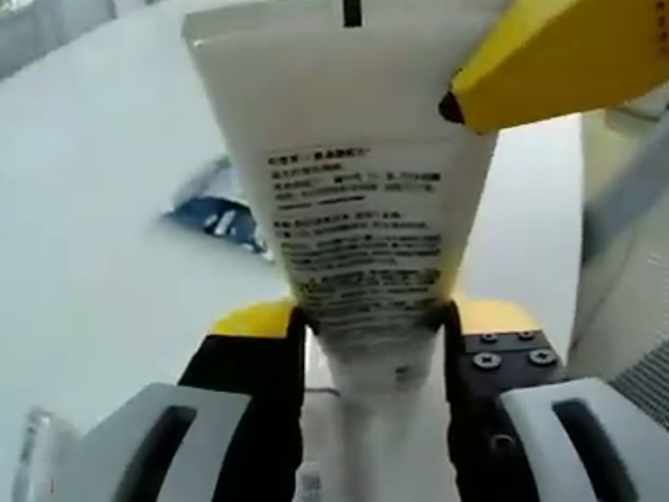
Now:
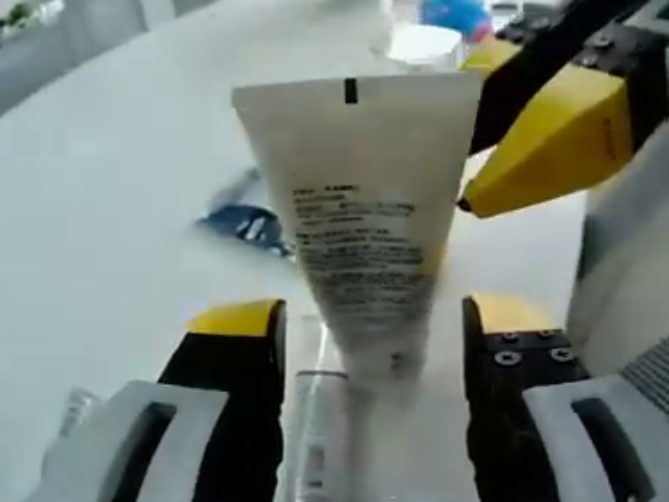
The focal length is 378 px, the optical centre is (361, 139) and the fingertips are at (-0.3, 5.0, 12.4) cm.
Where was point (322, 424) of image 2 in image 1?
[316, 449]
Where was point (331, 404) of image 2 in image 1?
[324, 426]
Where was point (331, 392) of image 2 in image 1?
[323, 412]
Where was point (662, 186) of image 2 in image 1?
[662, 177]
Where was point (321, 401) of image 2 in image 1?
[312, 423]
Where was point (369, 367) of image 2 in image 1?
[366, 383]
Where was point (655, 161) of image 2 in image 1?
[656, 151]
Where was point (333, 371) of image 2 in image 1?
[323, 387]
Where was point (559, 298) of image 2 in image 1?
[562, 309]
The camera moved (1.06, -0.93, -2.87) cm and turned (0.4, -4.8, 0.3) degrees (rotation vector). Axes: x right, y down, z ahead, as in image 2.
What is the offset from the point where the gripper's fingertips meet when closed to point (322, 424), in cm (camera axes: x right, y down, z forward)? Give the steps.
In image 1: (316, 449)
Lens distortion: too large to triangulate
Depth ≈ 14.9 cm
Right of the camera ≈ -1.9 cm
Down from the camera ≈ 14.2 cm
From the fingertips = (right, down, depth) - fingertips = (-1.9, 14.2, 14.9) - (-0.3, 5.0, 12.4) = (-1.6, 9.2, 2.5) cm
Between the fingers? no
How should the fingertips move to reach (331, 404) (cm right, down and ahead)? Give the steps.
In image 1: (324, 426)
Lens distortion: significant, but it mostly cancels in the depth
Corrected for the turn = (324, 426) rotated by (-0.4, 4.8, -0.3) degrees = (357, 429)
Disparity in x = 357 - 331 = 26 px
Pixels from centre = 357 - 361 = -4 px
Depth = (focal length · move right - pixels from centre · move ahead) / disparity = (378 · 1.06 - (-4) · (-2.87)) / 26 = (400.68 - 11.48) / 26 = 389.2 / 26 = 15.0 cm
Right of the camera ≈ -1.4 cm
Down from the camera ≈ 12.8 cm
From the fingertips = (right, down, depth) - fingertips = (-1.4, 12.8, 15.0) - (-0.3, 5.0, 12.4) = (-1.1, 7.8, 2.6) cm
Between the fingers? no
